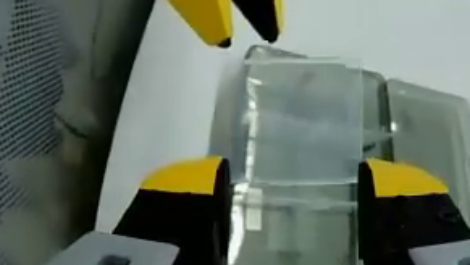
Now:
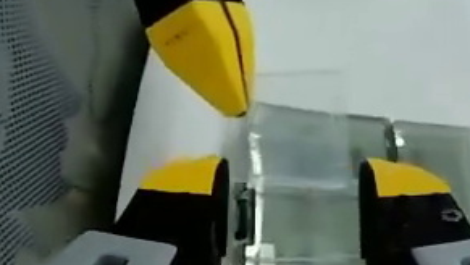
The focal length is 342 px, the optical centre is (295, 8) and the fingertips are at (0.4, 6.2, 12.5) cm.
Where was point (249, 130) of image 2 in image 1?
[247, 74]
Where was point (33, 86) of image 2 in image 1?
[34, 33]
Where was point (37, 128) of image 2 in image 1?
[35, 78]
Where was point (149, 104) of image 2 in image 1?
[149, 72]
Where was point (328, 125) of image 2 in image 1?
[324, 75]
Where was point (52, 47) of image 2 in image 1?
out of view
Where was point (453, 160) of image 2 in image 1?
[443, 129]
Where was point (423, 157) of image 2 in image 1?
[414, 124]
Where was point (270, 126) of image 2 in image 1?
[268, 72]
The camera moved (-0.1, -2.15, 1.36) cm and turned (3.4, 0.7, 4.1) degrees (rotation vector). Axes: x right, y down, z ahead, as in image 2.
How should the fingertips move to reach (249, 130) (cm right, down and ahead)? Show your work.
Match in image 1: (247, 74)
Lens distortion: too large to triangulate
Depth ≈ 21.5 cm
Right of the camera ≈ -3.1 cm
Down from the camera ≈ 8.0 cm
From the fingertips = (right, down, depth) - fingertips = (-3.1, 8.0, 21.5) - (0.4, 6.2, 12.5) = (-3.5, 1.8, 9.0) cm
Would the fingertips close on that exact spot? no
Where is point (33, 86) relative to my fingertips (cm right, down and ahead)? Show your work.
Match in image 1: (34, 33)
Lens distortion: too large to triangulate
Depth ≈ 16.9 cm
Right of the camera ≈ -17.0 cm
Down from the camera ≈ 5.0 cm
From the fingertips = (right, down, depth) - fingertips = (-17.0, 5.0, 16.9) - (0.4, 6.2, 12.5) = (-17.4, -1.2, 4.4) cm
Would the fingertips close on that exact spot? no
